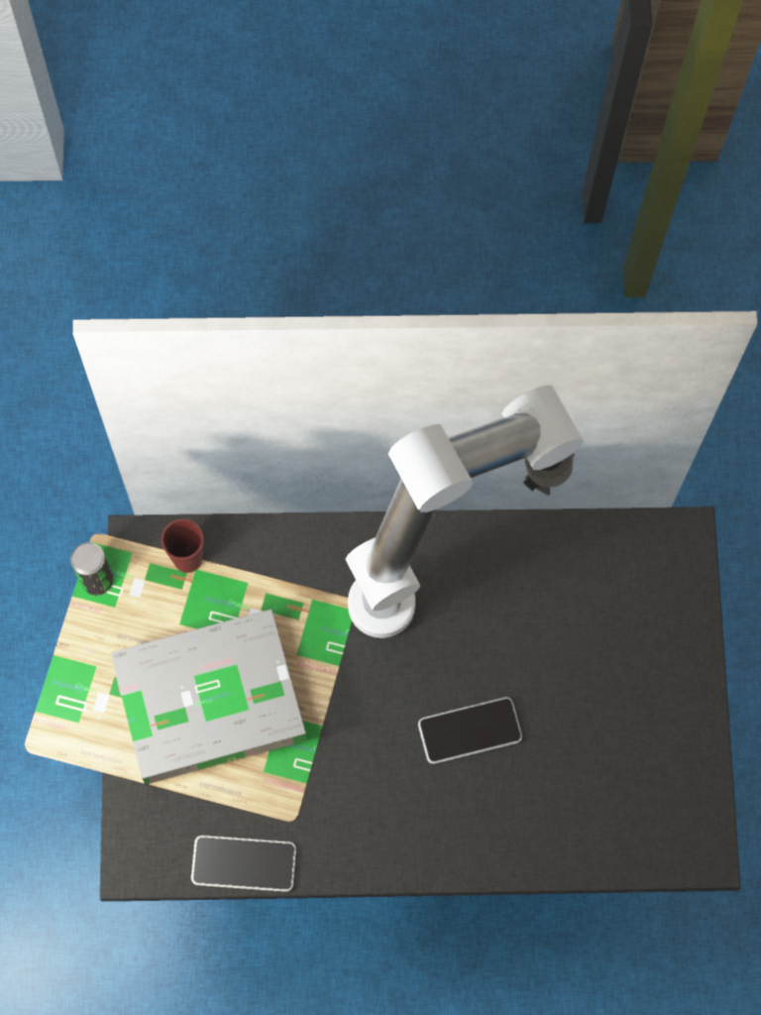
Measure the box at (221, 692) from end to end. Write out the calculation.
True span ≈ 26.2 cm
Opposite edges: (127, 718), (289, 674)
Span in pixels = √((289 - 127)² + (718 - 674)²) = 168 px
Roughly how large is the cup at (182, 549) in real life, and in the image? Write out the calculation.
True span ≈ 8.6 cm
Opposite edges: (182, 519), (182, 571)
Span in pixels = 571 - 519 = 52 px
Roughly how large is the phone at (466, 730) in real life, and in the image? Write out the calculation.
True span ≈ 15.3 cm
Opposite edges: (423, 742), (517, 718)
Span in pixels = √((517 - 423)² + (742 - 718)²) = 97 px
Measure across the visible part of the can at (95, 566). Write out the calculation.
True span ≈ 5.2 cm
Opposite edges: (76, 575), (107, 562)
Span in pixels = √((107 - 76)² + (575 - 562)²) = 34 px
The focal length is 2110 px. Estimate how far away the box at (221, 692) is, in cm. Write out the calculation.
Distance = focal length · true span / span in pixels = 2110 · 26.2 / 168 = 329.1 cm
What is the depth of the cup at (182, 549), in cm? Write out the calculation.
Distance = focal length · true span / span in pixels = 2110 · 8.6 / 52 = 349.0 cm
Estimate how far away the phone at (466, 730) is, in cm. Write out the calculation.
Distance = focal length · true span / span in pixels = 2110 · 15.3 / 97 = 332.8 cm
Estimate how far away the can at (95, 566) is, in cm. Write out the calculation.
Distance = focal length · true span / span in pixels = 2110 · 5.2 / 34 = 322.7 cm
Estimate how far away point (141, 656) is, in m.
3.33
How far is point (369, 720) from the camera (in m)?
3.36
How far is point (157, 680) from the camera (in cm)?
331.5
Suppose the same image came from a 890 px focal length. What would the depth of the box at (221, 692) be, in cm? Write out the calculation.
Distance = focal length · true span / span in pixels = 890 · 26.2 / 168 = 138.8 cm
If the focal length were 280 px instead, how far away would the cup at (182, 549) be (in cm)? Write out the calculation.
Distance = focal length · true span / span in pixels = 280 · 8.6 / 52 = 46.3 cm
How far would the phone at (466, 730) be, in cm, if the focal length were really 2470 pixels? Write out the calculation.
Distance = focal length · true span / span in pixels = 2470 · 15.3 / 97 = 389.6 cm
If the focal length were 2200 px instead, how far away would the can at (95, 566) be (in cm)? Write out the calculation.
Distance = focal length · true span / span in pixels = 2200 · 5.2 / 34 = 336.5 cm
